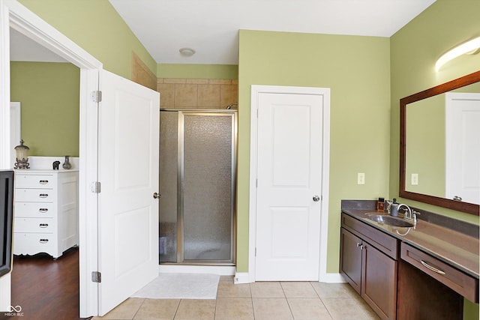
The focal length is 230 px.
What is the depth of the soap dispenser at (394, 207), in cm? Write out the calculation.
Endpoints: (394, 198), (394, 216)
Physical span ≈ 17.4 cm
Apparent span = 216 - 198 = 18 px
Distance = focal length × physical span / apparent span = 230 × 17.4 / 18 = 222.3 cm
